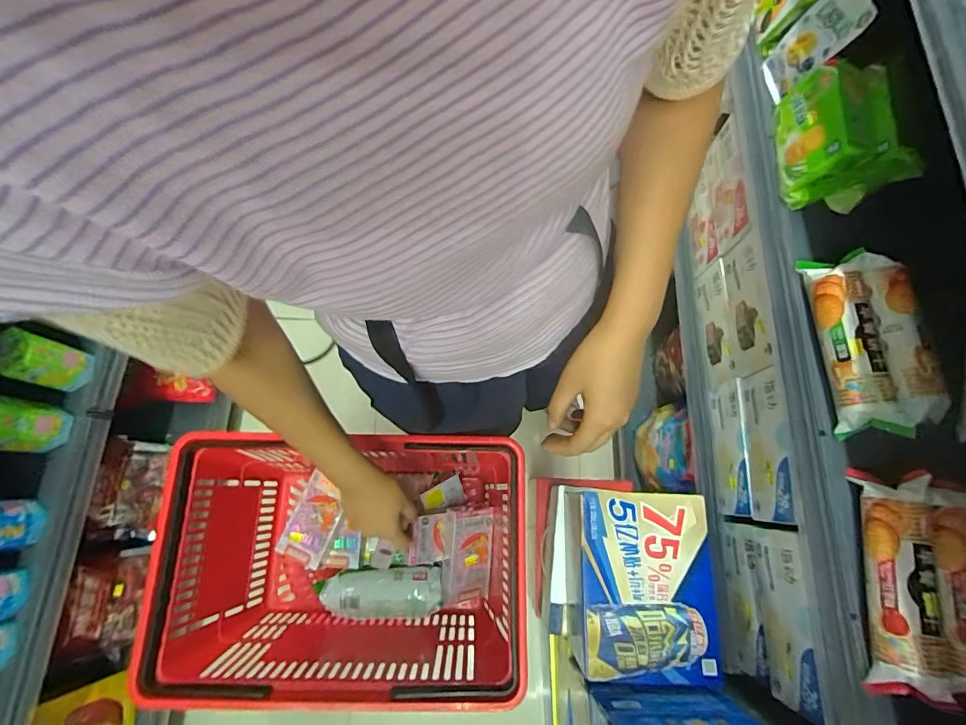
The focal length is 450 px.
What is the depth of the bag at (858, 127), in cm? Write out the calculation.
Edge pixels: (844, 60), (844, 213)
True size ≈ 21.3 cm
Size in pixels = 213 − 60 = 153 px
Depth = focal length × true size ÷ size in pixels = 450 × 21.3 ÷ 153 = 62.6 cm
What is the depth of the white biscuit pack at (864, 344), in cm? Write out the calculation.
Edge pixels: (857, 249), (901, 435)
True size ≈ 24.1 cm
Size in pixels = √((901 − 857)² + (435 − 249)²) = 191 px
Depth = focal length × true size ÷ size in pixels = 450 × 24.1 ÷ 191 = 56.8 cm
